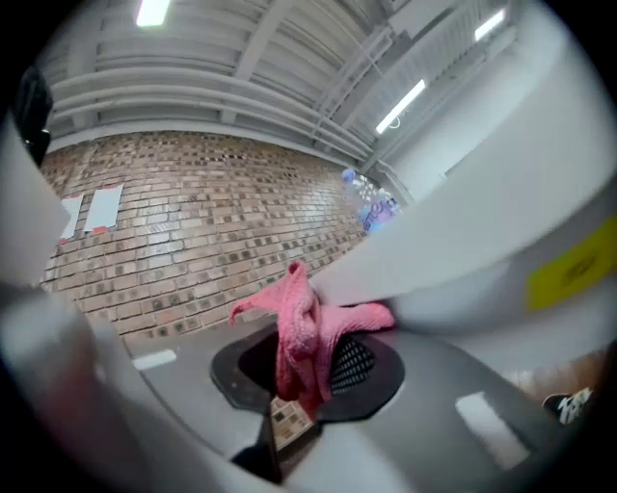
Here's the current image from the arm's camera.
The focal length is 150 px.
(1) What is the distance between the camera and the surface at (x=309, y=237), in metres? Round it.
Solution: approx. 1.09 m
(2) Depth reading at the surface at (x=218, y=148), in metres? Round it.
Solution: approx. 1.01 m
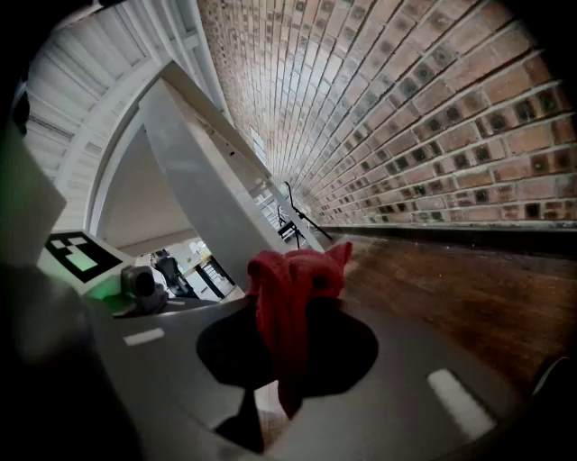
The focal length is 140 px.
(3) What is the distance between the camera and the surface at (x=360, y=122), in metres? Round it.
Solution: approx. 0.42 m
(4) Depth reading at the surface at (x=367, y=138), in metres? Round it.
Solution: approx. 0.44 m
